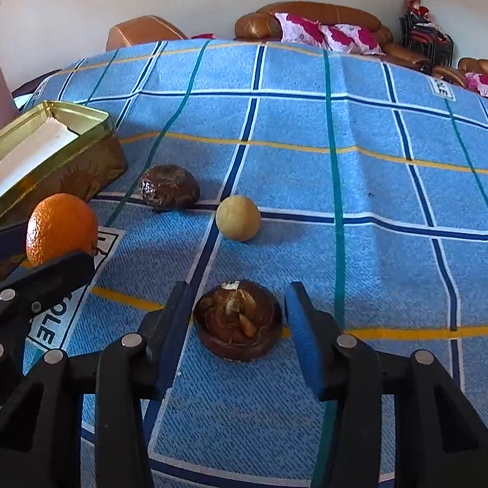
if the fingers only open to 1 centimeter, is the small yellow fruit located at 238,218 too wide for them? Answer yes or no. Yes.
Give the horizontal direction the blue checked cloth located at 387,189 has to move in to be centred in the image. Left.
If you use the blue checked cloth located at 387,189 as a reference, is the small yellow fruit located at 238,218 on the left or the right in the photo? Left.
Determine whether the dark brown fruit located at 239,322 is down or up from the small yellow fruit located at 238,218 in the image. Down.
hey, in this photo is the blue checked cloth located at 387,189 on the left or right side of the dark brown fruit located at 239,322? Right.
